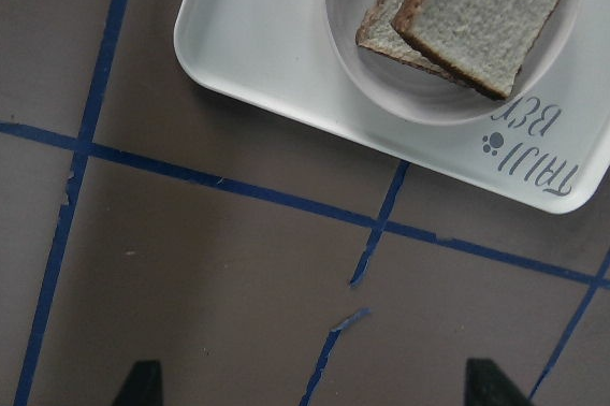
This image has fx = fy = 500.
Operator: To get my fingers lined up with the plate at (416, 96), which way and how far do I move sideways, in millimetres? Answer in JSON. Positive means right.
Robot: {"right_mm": 104}
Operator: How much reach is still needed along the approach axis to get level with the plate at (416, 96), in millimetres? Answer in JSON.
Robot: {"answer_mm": 249}
